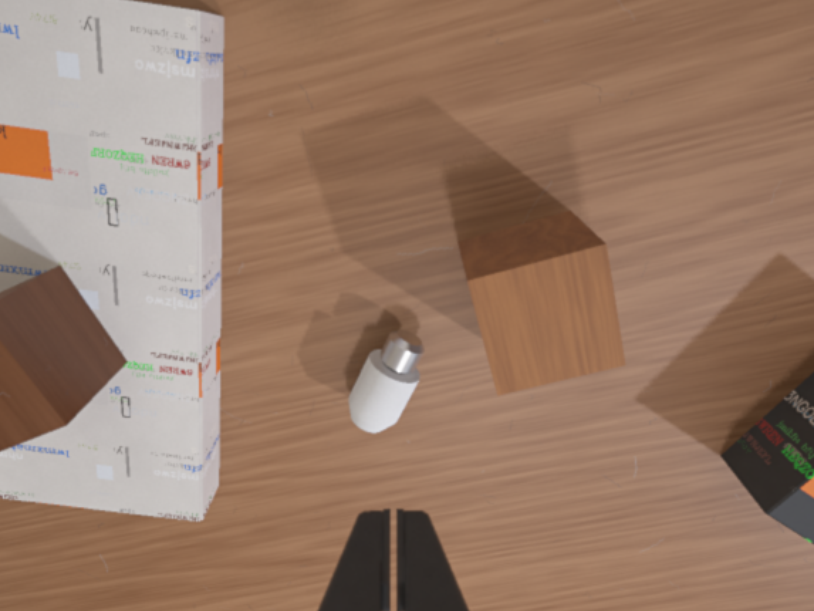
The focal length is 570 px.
Query: What left-right and up-down translation of the end effector aligns it with the book, leaving depth alone? Answer in a sentence.
Result: It needs 0.096 metres to the left and 0.035 metres up.
Query: What left-right and up-down translation of the end effector aligns it with the cube seen at (543, 301), leaving depth alone? Answer in a sentence.
Result: It needs 0.048 metres to the right and 0.008 metres up.
Query: What left-right and up-down translation of the end effector aligns it with the spot at pixel (561, 135), leaving depth alone? Answer in a sentence.
Result: It needs 0.060 metres to the right and 0.053 metres up.
Query: The cube seen at (543, 301): still ahead of the fingertips after they advance 0.1 metres in the direction they face? Answer yes or no.
Result: No.
Query: For alignment with the cube seen at (23, 365), what lateral step should the arm take? Tell me briefly.
Result: From here, 0.111 metres to the left.
Query: Left or right of the claw is the spot at pixel (617, 175)? Answer in a sentence.
Result: It's right for the spot at pixel (617, 175).
